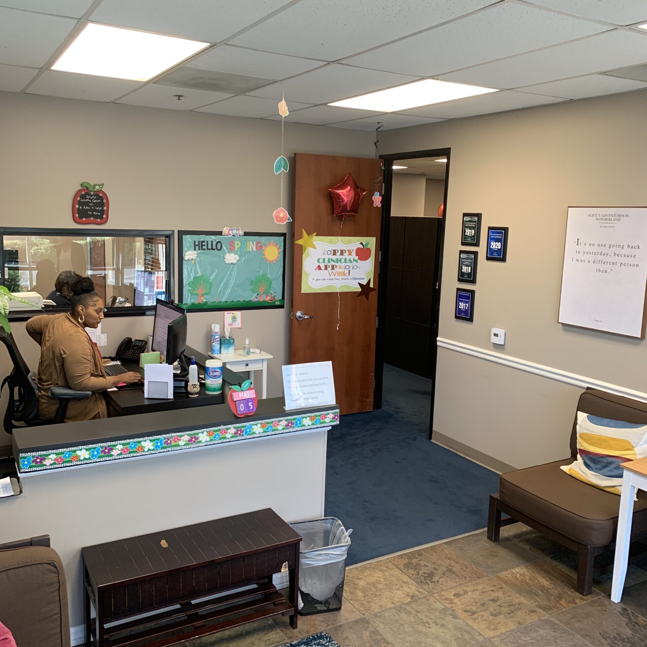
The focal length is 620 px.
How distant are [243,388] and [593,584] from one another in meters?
2.02

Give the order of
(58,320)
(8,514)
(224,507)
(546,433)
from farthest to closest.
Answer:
1. (546,433)
2. (58,320)
3. (224,507)
4. (8,514)

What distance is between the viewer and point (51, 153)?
4246 millimetres

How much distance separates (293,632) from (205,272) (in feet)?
9.73

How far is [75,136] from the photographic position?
4.31 metres

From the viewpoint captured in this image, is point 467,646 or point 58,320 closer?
point 467,646

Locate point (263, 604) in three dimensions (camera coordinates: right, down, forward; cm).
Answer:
(-25, 118, 259)

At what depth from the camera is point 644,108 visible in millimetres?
3441

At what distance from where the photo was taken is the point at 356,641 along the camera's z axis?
2613 millimetres

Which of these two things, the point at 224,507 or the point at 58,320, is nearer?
the point at 224,507

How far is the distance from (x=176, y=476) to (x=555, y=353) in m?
2.61

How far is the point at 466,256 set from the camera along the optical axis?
4.66 metres

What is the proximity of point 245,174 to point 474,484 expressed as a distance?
2949 mm

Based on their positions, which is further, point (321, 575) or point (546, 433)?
point (546, 433)

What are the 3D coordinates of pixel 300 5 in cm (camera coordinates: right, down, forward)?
(-8, -114, 221)

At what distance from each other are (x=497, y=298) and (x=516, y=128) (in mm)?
1165

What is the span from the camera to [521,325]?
14.0 feet

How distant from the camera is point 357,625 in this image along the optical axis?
107 inches

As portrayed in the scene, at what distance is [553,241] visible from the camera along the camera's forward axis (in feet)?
13.2

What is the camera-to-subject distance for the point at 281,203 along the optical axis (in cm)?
518

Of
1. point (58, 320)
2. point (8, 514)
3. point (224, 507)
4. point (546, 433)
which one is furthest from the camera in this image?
point (546, 433)

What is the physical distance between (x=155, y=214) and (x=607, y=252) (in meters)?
3.14

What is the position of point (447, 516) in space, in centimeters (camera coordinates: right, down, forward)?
(76, 118, 380)
